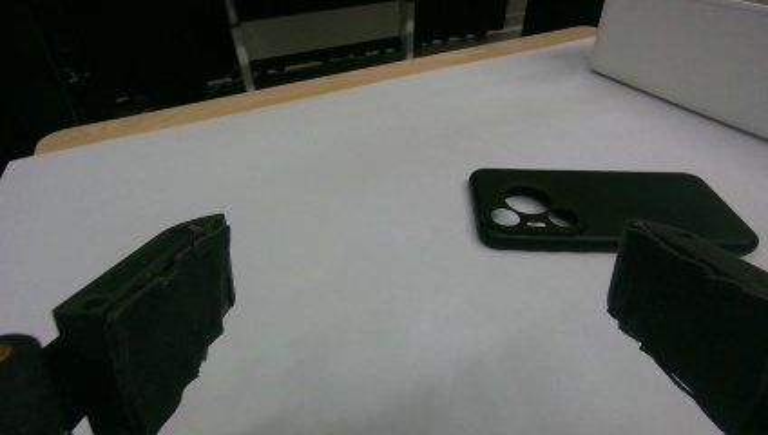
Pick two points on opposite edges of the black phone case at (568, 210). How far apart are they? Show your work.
Real span ~ 16.3 cm
Edge pixels: (474, 208), (735, 214)
Span in the image = sqrt((735 - 474)**2 + (214 - 208)**2) = 261 px
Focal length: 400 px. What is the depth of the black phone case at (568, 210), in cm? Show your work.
Distance from the camera = focal length * real span / span in the image = 400 * 16.3 / 261 = 25.0 cm
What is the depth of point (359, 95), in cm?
41.6
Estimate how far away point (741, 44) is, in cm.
32.2
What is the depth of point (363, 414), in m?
0.166
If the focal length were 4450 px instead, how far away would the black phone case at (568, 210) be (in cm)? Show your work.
Distance from the camera = focal length * real span / span in the image = 4450 * 16.3 / 261 = 277.9 cm
